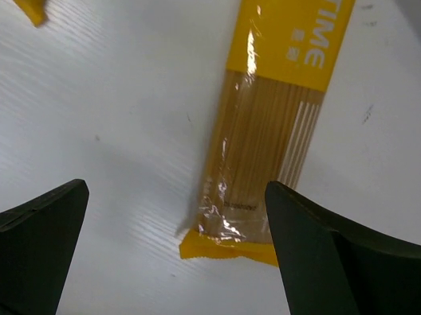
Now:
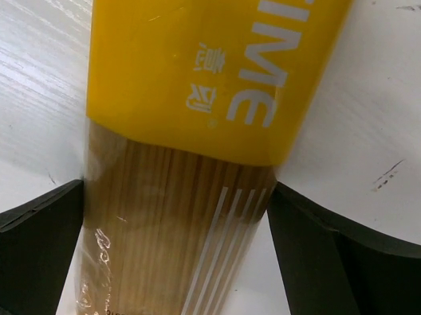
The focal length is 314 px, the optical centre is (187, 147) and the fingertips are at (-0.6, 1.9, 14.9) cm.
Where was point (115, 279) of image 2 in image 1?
[233, 174]
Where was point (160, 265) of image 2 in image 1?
[263, 160]
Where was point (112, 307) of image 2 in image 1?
[228, 198]
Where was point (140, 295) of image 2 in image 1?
[248, 186]
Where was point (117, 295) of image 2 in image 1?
[232, 187]
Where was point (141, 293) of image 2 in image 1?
[248, 185]
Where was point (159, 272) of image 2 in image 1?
[262, 164]
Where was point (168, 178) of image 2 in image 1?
[274, 97]
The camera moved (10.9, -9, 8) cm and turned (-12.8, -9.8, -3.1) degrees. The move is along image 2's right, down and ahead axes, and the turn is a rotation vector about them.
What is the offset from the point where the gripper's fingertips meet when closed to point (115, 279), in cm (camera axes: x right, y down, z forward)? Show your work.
In image 1: (233, 174)
Lens distortion: small
Without the rotation = (233, 174) rotated by (12.8, 9.8, 3.1) degrees = (291, 107)
Disparity in x = 291 − 115 = 176 px
Pixels from centre = 291 − 187 = 104 px
Depth = (focal length × move right − pixels from centre × move ahead) / disparity = (314 × 10.9 − 104 × 8) / 176 = (3422.6 − 832) / 176 = 2590.6 / 176 = 14.7 cm
Right of the camera = (x − centre x) × depth / focal length = (115 − 187) × 14.7 / 314 = -3.4 cm
Down from the camera = (y − centre y) × depth / focal length = (279 − 147) × 14.7 / 314 = 6.2 cm
From the fingertips = (right, down, depth) − fingertips = (-3.4, 6.2, 14.7) − (-0.6, 1.9, 14.9) = (-2.8, 4.3, -0.2) cm
If I closed now, would that point be between the fingertips? no
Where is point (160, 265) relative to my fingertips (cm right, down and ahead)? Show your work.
In image 1: (263, 160)
Lens distortion: small
Without the rotation = (263, 160) rotated by (12.8, 9.8, 3.1) degrees = (326, 94)
Disparity in y = 94 − 265 = -171 px
Pixels from centre = 94 − 147 = -53 px
Depth = (focal length × move down − pixels from centre × move ahead) / disparity = (314 × (-9) − (-53) × 8) / (-171) = (-2826 − (-424)) / (-171) = -2402 / (-171) = 14.0 cm
Right of the camera = (x − centre x) × depth / focal length = (160 − 187) × 14.0 / 314 = -1.2 cm
Down from the camera = (y − centre y) × depth / focal length = (265 − 147) × 14.0 / 314 = 5.3 cm
From the fingertips = (right, down, depth) − fingertips = (-1.2, 5.3, 14.0) − (-0.6, 1.9, 14.9) = (-0.6, 3.4, -0.9) cm
If I closed now, would that point be between the fingertips? maybe
